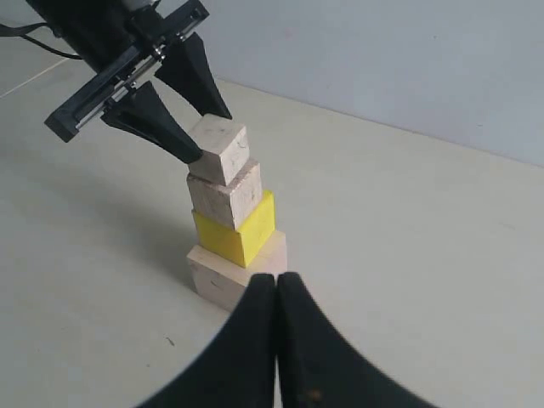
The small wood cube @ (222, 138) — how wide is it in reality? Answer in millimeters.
49 mm

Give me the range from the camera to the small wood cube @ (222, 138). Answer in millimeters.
351 mm

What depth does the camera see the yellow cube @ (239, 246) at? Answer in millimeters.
413 mm

